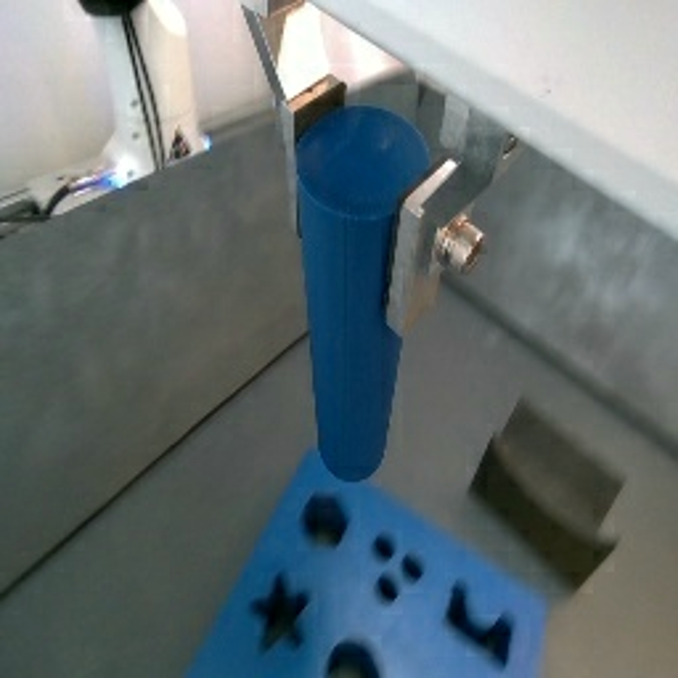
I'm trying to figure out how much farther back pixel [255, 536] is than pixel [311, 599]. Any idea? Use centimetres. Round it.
8 centimetres
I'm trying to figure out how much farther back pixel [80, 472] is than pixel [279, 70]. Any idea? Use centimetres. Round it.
27 centimetres
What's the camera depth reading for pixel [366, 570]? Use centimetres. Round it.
35 centimetres
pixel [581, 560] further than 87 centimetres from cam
No
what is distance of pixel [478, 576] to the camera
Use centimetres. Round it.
35 centimetres
